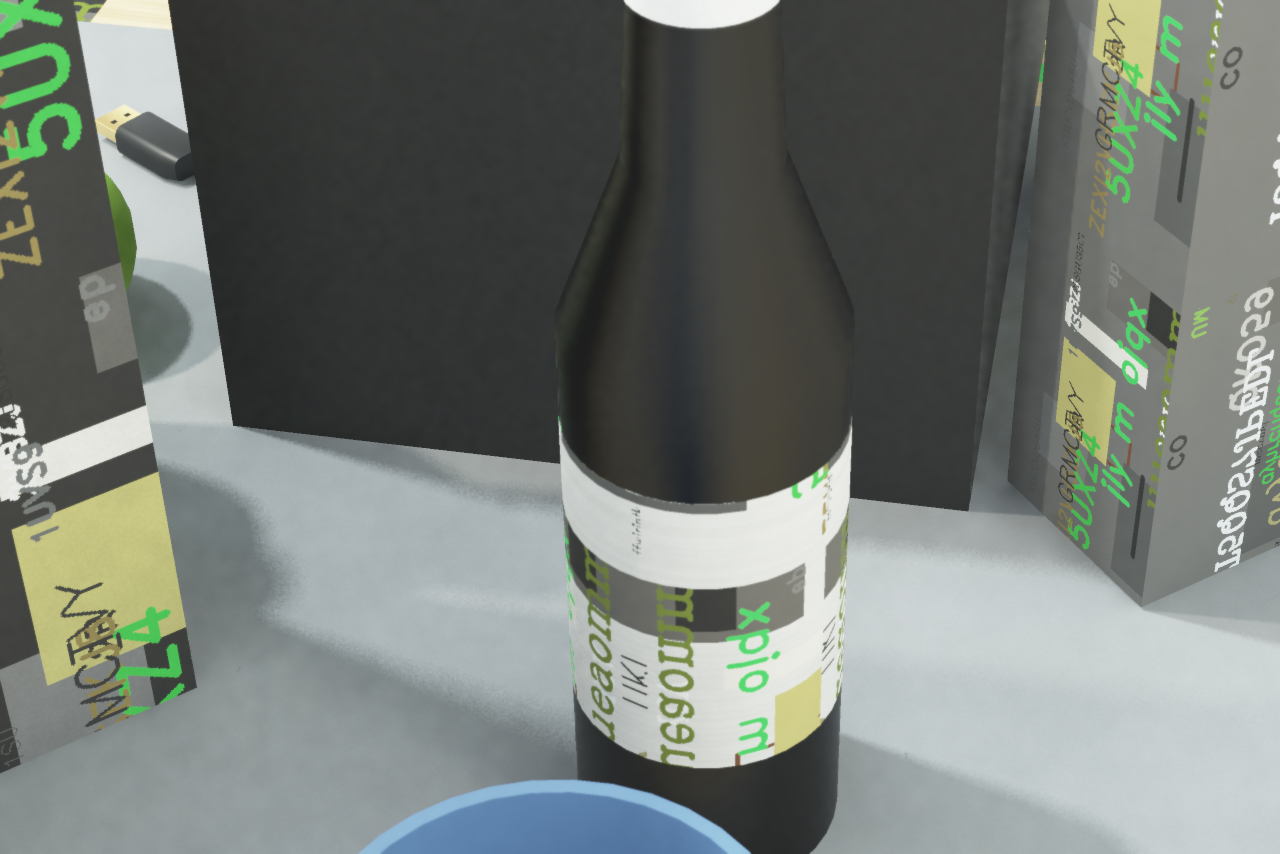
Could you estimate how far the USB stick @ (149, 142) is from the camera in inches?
It's 32.1 inches away.
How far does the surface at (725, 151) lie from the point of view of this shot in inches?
That's 19.3 inches.
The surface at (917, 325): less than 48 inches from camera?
Yes
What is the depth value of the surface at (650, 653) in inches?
Around 21.8 inches.
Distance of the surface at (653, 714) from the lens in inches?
Approximately 22.2 inches.
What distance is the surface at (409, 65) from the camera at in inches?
Maybe 25.2 inches.
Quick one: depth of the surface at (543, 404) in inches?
Looks like 27.5 inches.
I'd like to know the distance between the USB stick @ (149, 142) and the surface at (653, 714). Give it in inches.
That's roughly 13.0 inches.
